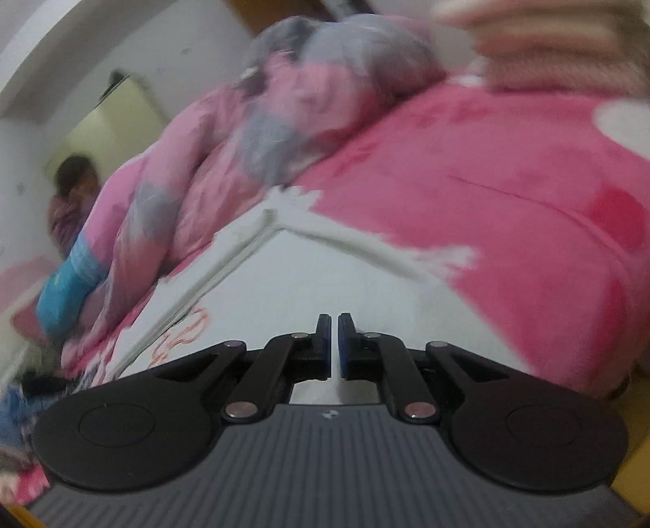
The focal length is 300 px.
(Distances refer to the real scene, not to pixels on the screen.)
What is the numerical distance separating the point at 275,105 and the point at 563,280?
63.9 cm

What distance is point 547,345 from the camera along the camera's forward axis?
102mm

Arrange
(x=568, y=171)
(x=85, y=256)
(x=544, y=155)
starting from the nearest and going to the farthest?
(x=568, y=171) < (x=544, y=155) < (x=85, y=256)

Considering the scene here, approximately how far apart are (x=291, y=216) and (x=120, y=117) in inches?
87.04

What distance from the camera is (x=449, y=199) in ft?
0.73

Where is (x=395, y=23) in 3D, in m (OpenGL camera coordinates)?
(0.162, 0.562, -0.577)

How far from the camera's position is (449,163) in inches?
10.70

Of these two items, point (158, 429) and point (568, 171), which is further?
point (568, 171)

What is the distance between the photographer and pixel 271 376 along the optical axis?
6.9 centimetres

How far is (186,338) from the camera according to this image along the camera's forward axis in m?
0.33

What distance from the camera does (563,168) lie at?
0.530 feet

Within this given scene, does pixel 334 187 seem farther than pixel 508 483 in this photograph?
Yes

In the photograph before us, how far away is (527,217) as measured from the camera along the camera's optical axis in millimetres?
155

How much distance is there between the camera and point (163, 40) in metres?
1.88

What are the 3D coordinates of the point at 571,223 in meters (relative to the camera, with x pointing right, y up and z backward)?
(0.135, 0.016, -0.130)

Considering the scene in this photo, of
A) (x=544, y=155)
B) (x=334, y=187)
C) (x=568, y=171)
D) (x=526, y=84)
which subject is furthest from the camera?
(x=334, y=187)

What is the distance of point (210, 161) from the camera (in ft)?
2.46

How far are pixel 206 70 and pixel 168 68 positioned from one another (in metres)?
0.37

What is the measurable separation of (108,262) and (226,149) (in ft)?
1.51

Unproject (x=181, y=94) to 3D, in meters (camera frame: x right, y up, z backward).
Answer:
(-1.267, 1.351, -2.124)

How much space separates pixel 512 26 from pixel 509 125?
0.14 meters

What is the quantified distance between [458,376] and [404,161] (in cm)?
32.4

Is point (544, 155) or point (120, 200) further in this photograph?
point (120, 200)
